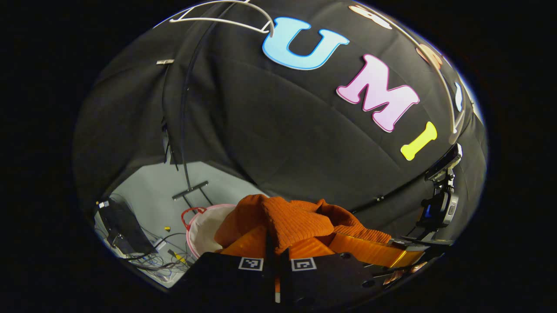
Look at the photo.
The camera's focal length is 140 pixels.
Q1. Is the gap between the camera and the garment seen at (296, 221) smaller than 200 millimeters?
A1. yep

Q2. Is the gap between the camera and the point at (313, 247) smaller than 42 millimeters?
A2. nope

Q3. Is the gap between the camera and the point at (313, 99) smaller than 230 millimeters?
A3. nope

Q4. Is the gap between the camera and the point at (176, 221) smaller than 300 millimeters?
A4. nope

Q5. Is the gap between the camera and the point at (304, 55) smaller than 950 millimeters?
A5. yep

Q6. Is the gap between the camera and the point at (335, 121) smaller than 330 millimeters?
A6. nope

